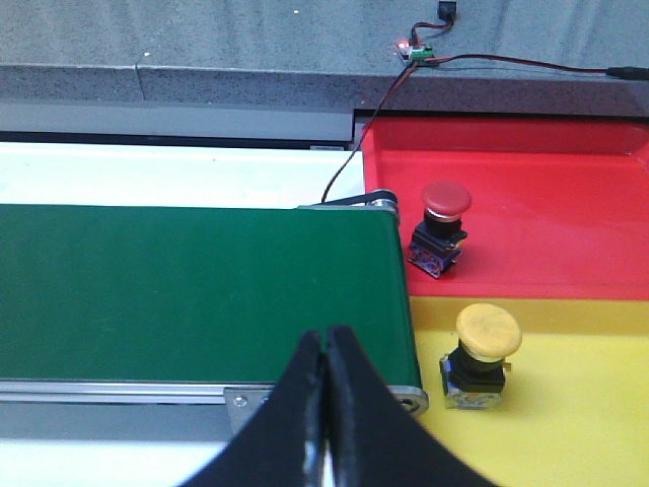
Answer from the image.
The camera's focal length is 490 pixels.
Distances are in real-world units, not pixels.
the point at (320, 111) to the point at (331, 425) dist: 0.48 m
farthest of the point at (544, 424) and the point at (493, 112): The point at (493, 112)
the point at (575, 224) distance from viewpoint: 0.48 m
the point at (260, 154) depth value: 0.56 m
the point at (320, 111) camera range: 0.54 m
3D distance between the point at (544, 424) and the point at (493, 112): 0.32 m
the point at (331, 425) camera range: 0.09 m
